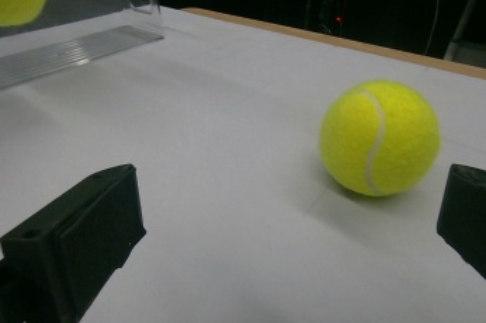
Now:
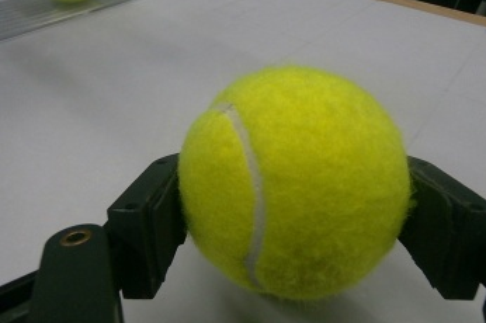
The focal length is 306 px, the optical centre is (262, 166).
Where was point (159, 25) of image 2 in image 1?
[140, 73]
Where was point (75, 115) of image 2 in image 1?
[58, 151]
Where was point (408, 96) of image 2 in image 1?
hidden
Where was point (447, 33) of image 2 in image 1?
[392, 72]
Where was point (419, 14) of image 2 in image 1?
[370, 57]
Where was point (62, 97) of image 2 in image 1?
[48, 136]
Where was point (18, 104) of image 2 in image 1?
[9, 143]
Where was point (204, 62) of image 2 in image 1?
[176, 103]
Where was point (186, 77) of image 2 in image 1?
[158, 116]
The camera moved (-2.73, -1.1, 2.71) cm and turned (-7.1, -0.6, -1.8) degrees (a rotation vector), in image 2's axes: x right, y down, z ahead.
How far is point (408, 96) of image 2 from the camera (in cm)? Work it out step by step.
Same point in image 1: hidden, so can't triangulate
Estimated depth ≈ 21.6 cm
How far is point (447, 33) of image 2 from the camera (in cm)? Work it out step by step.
Same point in image 1: (392, 72)
Lens distortion: small
With the camera's turn undone = (392, 72) rotated by (7.1, 0.6, 1.8) degrees = (406, 33)
Shift in x = 406 − 447 = -41 px
Pixels from centre = 406 − 262 = 144 px
Depth = (focal length × move right − pixels from centre × move ahead) / shift = (306 × (-2.73) − 144 × 2.71) / (-41) = (-835.38 − 390.24) / (-41) = -1225.62 / (-41) = 29.9 cm
